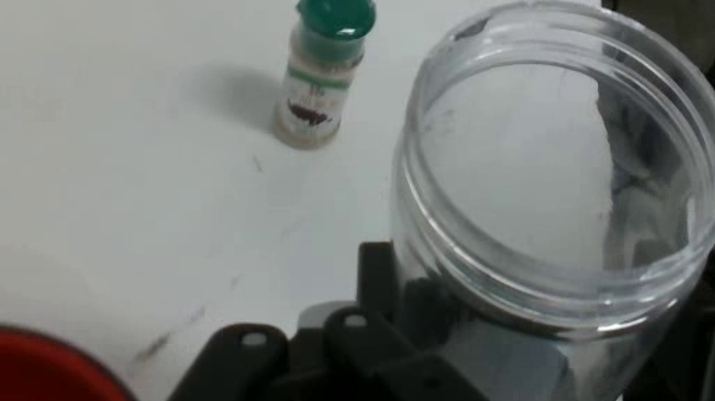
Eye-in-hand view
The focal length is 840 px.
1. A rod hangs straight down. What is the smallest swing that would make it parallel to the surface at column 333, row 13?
approx. 84°
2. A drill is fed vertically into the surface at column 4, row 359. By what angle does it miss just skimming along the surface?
approx. 19°
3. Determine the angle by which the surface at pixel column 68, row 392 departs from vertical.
approx. 20°
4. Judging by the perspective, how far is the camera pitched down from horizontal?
approx. 61°
